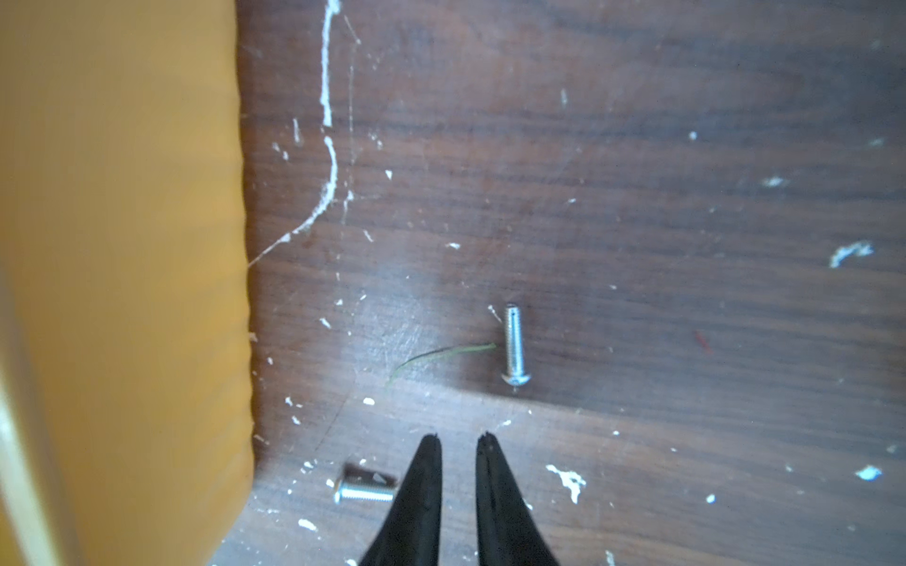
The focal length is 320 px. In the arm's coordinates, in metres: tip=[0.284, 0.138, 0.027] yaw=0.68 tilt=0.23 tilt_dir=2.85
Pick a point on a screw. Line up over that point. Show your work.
Screw: at (517, 378)
Spot straight below the gripper: (461, 411)
Offset right in the image ≈ 0.018 m
Offset up in the image ≈ 0.015 m
Image right, in the arm's axes = (cos(yaw), sin(yaw)) = (cos(0.68), sin(0.68)) = (0.778, 0.629)
Image up, in the arm's axes = (-sin(yaw), cos(yaw)) = (-0.629, 0.778)
Move = offset right · image right + offset up · image up = 0.018 · (0.778, 0.629) + 0.015 · (-0.629, 0.778) = (0.005, 0.023) m
Goal = tip + move = (0.284, 0.138) + (0.005, 0.023) = (0.289, 0.161) m
Length of the move = √(0.005² + 0.023²) = 0.024 m
Already lined up (within 0.02 m)? 0.024 ≥ 0.02, so no
